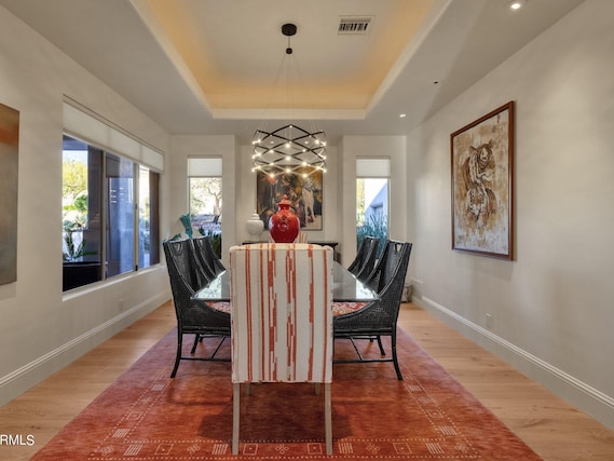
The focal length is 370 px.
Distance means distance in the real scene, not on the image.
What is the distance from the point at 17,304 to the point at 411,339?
336cm

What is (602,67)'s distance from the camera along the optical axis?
2.21m

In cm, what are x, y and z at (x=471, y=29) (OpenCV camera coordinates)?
(120, -146, 269)

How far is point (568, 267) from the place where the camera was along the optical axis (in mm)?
2503

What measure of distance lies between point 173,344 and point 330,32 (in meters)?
3.34

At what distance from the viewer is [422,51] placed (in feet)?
9.96

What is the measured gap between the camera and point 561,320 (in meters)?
2.55

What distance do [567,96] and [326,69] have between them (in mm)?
2578

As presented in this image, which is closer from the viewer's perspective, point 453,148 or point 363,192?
point 453,148

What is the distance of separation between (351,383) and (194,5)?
3.24 metres

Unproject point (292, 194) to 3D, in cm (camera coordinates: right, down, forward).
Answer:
(-24, -61, 629)

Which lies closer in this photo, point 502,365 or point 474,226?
point 502,365

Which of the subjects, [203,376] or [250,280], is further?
[203,376]

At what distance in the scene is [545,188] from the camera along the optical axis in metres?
2.71

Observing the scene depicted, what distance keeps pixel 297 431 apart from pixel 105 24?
298 centimetres

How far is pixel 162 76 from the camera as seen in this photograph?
137 inches

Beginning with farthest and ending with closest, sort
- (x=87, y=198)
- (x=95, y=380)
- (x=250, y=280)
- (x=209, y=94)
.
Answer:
(x=209, y=94), (x=87, y=198), (x=95, y=380), (x=250, y=280)

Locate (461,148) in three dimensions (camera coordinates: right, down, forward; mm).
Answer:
(1634, -870, 3906)

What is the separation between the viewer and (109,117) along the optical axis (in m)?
3.75

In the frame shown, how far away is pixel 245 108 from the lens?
492cm

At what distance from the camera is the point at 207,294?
2.37 m

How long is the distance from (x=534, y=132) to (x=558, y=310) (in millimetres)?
1326

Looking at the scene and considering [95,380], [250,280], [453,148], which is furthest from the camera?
[453,148]
